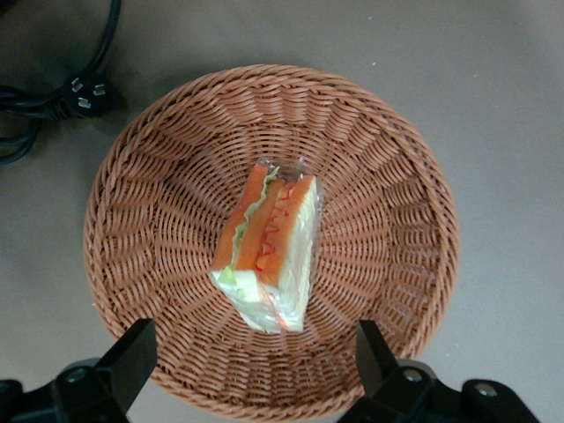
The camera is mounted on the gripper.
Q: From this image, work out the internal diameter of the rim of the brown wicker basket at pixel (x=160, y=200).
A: About 0.272 meters.
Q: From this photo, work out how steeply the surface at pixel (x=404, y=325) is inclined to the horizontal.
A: About 61°.
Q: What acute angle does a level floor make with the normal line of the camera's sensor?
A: About 79°.
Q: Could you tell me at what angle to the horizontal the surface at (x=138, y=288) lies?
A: About 57°.
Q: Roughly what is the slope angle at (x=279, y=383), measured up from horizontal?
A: About 60°.
